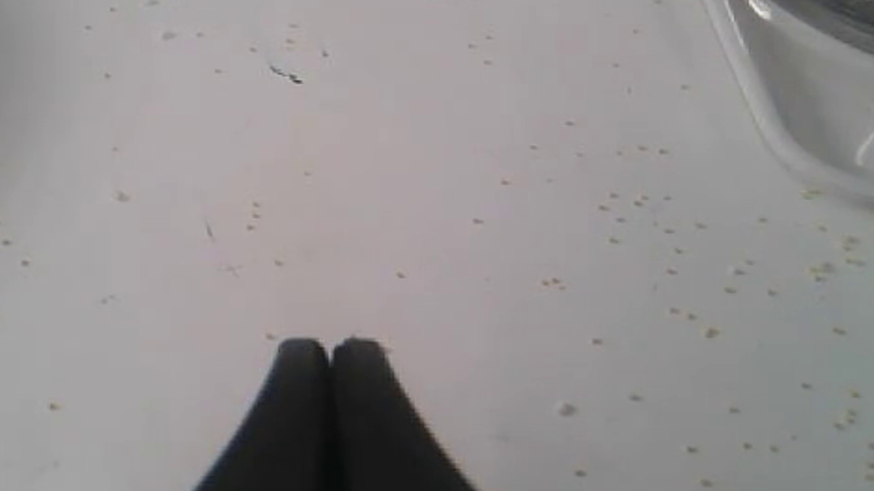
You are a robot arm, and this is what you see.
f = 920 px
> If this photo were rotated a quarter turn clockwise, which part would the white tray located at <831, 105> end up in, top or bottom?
Bottom.
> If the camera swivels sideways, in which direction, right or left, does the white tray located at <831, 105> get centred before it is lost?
Right.
